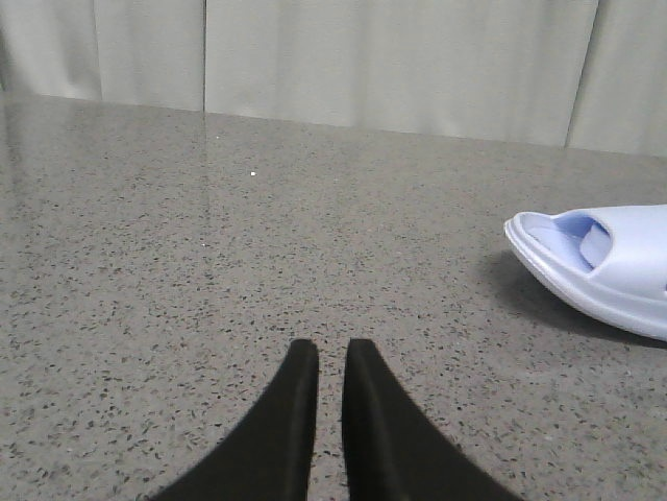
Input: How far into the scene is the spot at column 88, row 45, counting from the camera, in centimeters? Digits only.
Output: 58.4
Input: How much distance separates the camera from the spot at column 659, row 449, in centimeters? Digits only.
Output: 20.9
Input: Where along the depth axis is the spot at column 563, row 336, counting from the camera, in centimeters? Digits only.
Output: 27.1
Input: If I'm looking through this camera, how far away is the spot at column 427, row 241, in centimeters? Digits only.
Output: 35.9
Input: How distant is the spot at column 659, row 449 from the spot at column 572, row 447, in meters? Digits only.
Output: 0.037
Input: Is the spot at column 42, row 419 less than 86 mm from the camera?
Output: no
